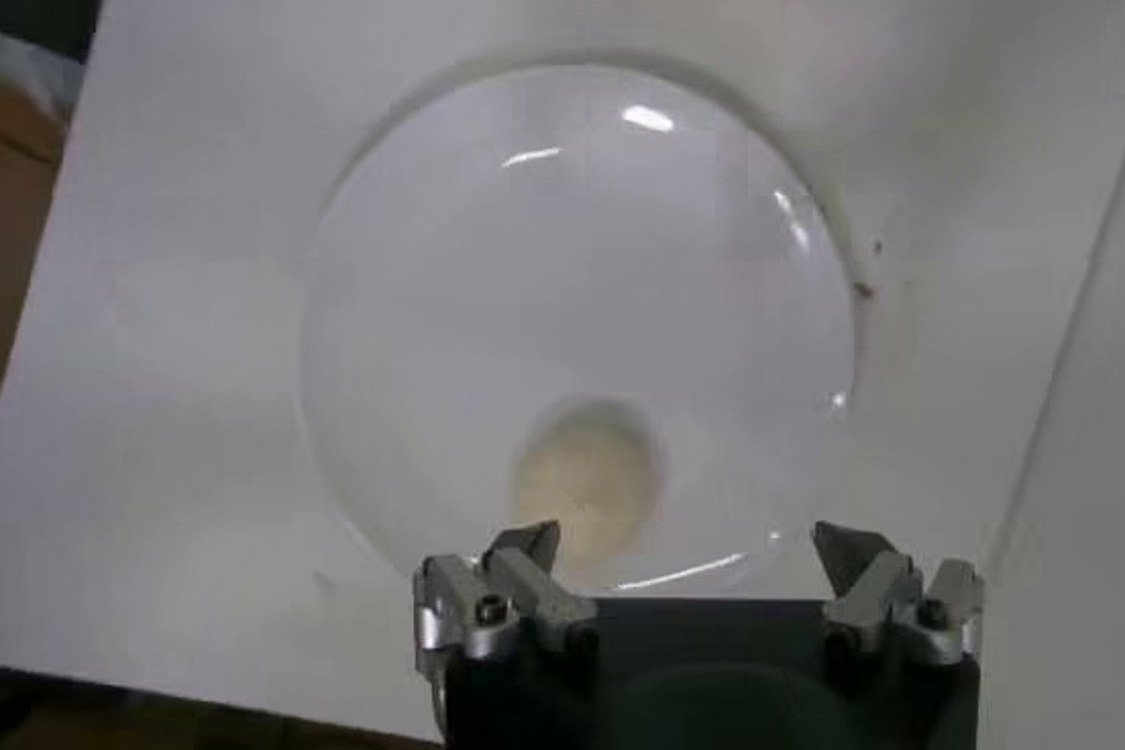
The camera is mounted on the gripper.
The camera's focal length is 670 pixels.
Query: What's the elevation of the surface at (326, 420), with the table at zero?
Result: 1.6 centimetres
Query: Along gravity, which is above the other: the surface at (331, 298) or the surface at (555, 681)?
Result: The surface at (555, 681)
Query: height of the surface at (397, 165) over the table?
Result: 2.5 centimetres
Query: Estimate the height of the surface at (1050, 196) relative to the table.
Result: 0.0 centimetres
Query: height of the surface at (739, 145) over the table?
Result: 3.0 centimetres
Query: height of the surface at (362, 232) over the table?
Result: 2.1 centimetres
